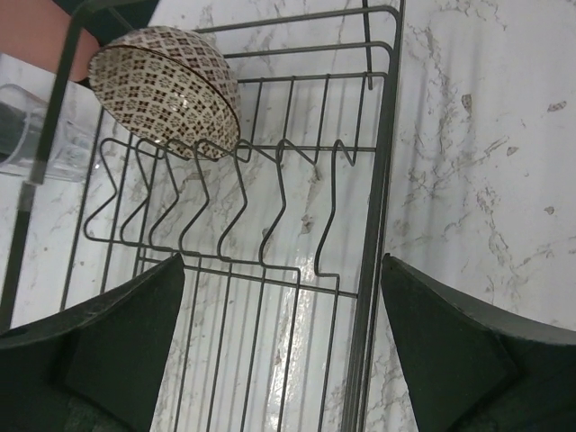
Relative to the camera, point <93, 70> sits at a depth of 9.6 in.
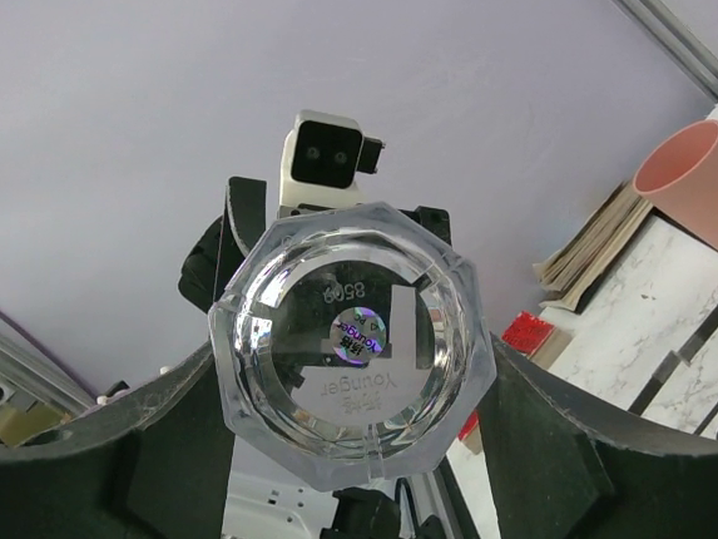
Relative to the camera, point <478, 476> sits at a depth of 24.1 in.
